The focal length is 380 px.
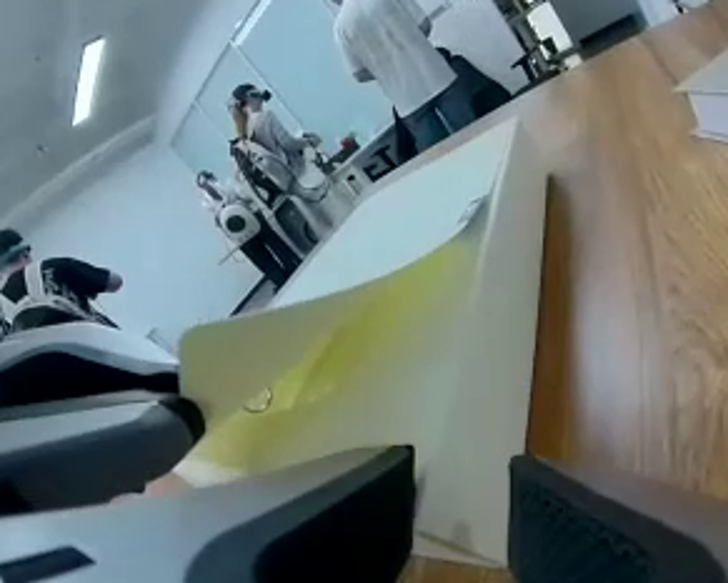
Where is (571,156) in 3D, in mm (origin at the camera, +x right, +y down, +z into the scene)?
(187, -126, 296)

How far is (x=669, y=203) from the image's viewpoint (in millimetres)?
168

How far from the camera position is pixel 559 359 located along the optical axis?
16.4 centimetres

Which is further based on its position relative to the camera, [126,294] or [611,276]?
[126,294]

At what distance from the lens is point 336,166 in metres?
2.741

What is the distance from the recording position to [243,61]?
340.7 centimetres

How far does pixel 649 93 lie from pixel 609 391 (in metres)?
0.321

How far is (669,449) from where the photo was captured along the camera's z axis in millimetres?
98

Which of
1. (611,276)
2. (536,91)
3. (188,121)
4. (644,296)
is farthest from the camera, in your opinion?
(188,121)

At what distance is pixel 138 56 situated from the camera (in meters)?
3.980

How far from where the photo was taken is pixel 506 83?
241.4cm

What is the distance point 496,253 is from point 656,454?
0.377 ft

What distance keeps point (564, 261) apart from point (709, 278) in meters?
0.093

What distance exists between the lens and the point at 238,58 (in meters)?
3.414

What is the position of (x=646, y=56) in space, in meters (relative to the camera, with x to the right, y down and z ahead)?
(0.341, -0.301, 0.332)

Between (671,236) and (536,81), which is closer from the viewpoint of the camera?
(671,236)

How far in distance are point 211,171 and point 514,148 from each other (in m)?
5.346

